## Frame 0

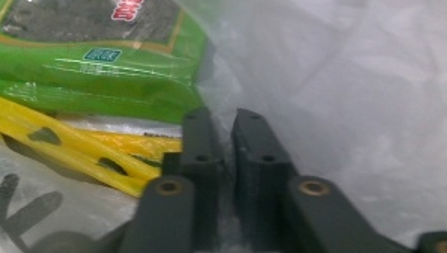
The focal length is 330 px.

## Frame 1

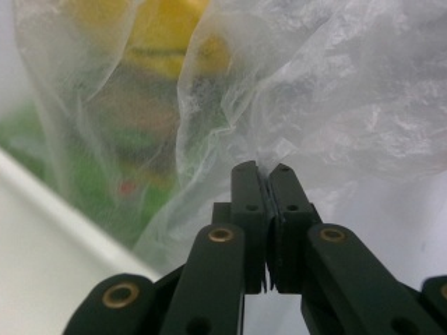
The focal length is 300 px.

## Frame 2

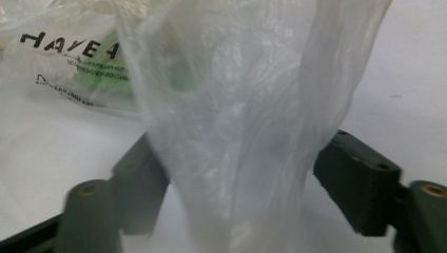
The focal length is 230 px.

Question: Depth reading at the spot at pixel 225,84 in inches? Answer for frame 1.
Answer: 6.2 inches

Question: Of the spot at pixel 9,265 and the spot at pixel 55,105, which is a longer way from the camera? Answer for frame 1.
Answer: The spot at pixel 55,105

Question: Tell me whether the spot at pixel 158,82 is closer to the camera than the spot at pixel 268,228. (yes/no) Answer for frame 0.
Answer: No

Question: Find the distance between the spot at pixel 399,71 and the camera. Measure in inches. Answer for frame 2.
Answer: 6.2 inches

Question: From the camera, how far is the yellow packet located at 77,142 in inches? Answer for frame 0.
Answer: 3.7 inches

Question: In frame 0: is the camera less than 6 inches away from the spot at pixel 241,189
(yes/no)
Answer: Yes

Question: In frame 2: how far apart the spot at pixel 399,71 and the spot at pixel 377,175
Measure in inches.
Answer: 5.2 inches

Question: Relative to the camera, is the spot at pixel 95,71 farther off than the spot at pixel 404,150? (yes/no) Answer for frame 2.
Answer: Yes

